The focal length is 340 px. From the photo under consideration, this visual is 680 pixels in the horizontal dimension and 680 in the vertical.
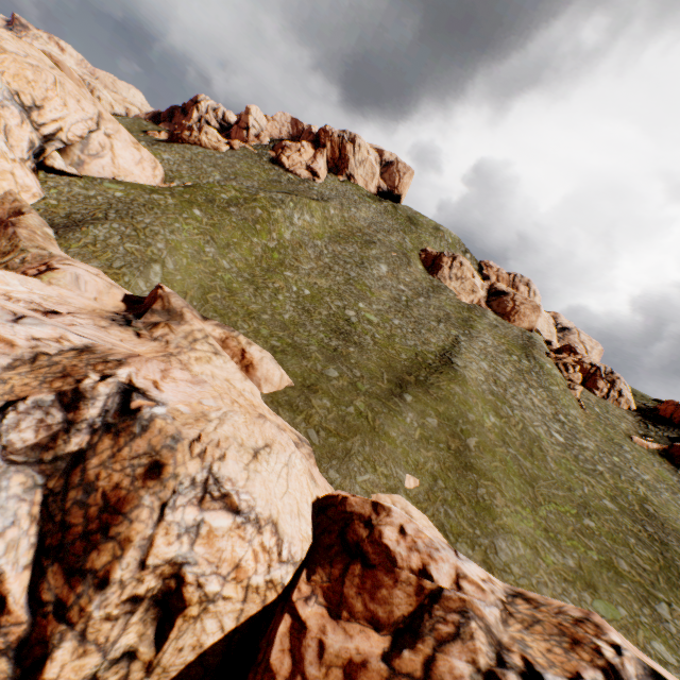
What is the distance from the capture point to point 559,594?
17375mm

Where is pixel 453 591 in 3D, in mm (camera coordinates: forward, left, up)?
(10156, -3380, -7506)

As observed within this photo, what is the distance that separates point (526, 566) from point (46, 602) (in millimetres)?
20389

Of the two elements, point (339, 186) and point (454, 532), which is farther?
point (339, 186)

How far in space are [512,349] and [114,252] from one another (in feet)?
155

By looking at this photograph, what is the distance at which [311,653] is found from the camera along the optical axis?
8.92 meters

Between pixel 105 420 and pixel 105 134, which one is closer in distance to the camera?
pixel 105 420

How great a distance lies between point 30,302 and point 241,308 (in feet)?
51.6

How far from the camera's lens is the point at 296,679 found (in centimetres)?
850

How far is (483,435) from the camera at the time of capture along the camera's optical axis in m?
27.4

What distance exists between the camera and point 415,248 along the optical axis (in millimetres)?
70938

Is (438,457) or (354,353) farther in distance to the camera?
(354,353)

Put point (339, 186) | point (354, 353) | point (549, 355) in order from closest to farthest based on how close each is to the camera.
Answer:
point (354, 353)
point (549, 355)
point (339, 186)

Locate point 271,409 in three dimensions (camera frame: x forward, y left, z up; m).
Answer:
(21.53, 4.34, -4.41)

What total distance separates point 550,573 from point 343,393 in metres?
15.8

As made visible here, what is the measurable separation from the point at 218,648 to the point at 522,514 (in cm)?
1926

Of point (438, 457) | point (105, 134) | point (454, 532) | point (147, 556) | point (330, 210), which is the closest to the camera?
point (147, 556)

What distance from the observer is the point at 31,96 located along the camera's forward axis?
28.1 metres

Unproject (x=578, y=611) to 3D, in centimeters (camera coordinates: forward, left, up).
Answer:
(1095, -768, -874)

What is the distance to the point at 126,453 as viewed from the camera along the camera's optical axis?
9.73 meters

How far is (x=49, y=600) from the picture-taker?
785 cm

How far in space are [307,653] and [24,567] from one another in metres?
7.26

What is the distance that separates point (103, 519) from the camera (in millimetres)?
8844
